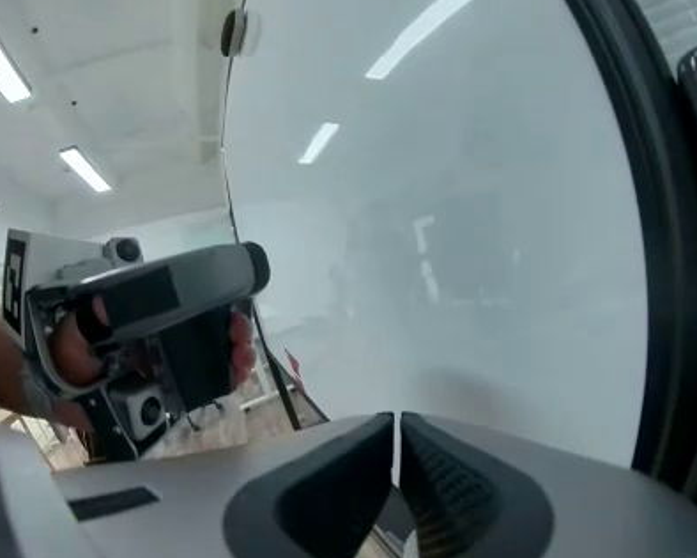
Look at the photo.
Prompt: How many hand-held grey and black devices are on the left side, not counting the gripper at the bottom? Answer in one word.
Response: One

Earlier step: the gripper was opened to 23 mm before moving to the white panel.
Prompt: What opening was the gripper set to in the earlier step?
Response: The gripper was opened to 23 mm.

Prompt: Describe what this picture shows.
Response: A gripper with dark fingertips is in front of a large, shiny white panel, while a hand on the left holds another grey and black device in a bright room.

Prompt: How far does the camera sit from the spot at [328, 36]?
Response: 20.0 centimeters

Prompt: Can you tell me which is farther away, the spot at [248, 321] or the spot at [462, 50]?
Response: the spot at [248, 321]

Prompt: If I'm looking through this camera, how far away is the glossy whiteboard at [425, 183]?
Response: 14.9 centimeters

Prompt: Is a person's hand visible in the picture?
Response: Yes, on the left.

